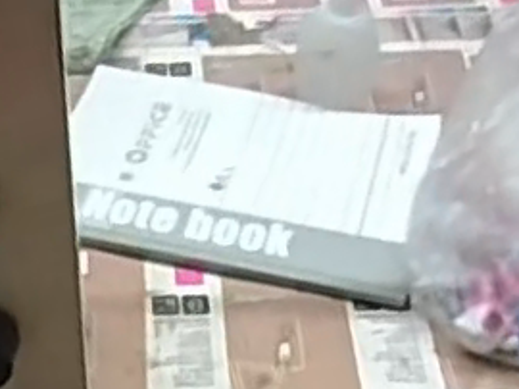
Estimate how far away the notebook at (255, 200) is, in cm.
60.2
